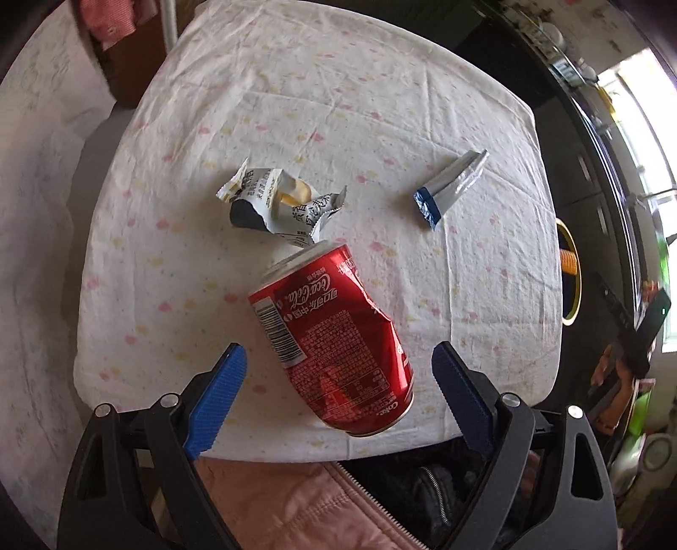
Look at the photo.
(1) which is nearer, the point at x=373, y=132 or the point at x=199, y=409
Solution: the point at x=199, y=409
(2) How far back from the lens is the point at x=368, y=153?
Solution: about 21.7 cm
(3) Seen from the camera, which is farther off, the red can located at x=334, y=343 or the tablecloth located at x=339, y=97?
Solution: the tablecloth
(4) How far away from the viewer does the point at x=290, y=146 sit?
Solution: about 19.5 cm
